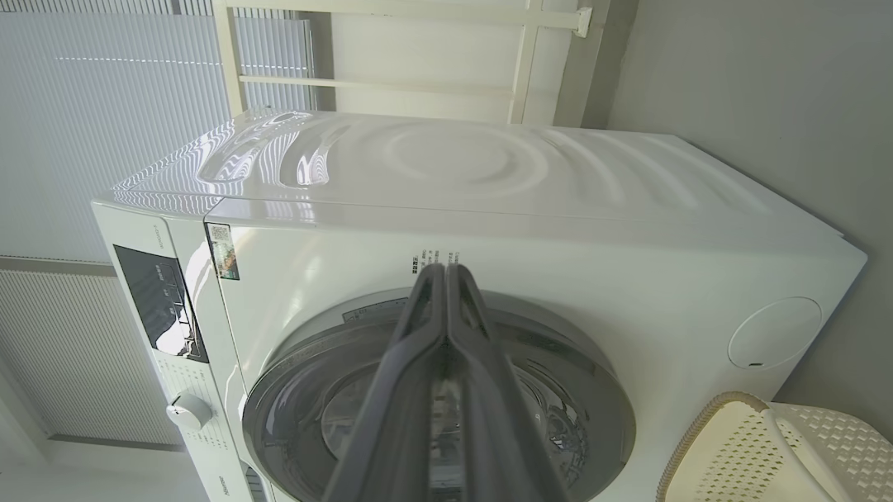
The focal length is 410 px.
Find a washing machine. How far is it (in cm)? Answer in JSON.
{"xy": [662, 278], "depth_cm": 39.0}
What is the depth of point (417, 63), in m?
1.058
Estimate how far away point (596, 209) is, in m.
0.424
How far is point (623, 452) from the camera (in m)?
0.443
